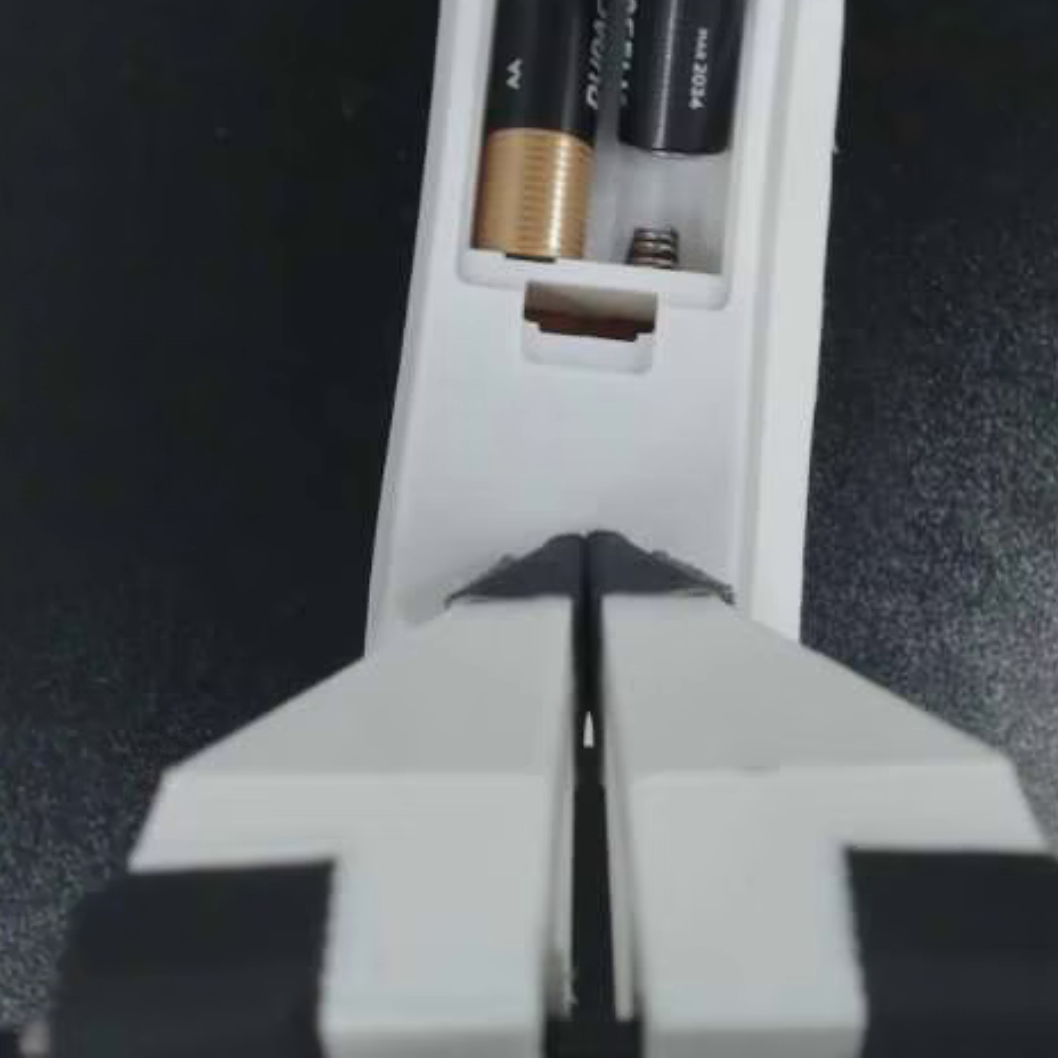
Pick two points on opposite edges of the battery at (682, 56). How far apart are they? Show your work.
Actual size ≈ 1.4 cm
Edges: (627, 52), (738, 62)
Size in the image = √((738 - 627)² + (62 - 52)²) = 111 px
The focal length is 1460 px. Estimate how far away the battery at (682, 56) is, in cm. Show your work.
Depth = focal length · actual size / size in the image = 1460 · 1.4 / 111 = 18.4 cm
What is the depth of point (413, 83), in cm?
19.9
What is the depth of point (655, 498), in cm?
16.8
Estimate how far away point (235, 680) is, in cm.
19.0
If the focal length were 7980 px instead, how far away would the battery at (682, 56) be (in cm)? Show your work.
Depth = focal length · actual size / size in the image = 7980 · 1.4 / 111 = 100.6 cm
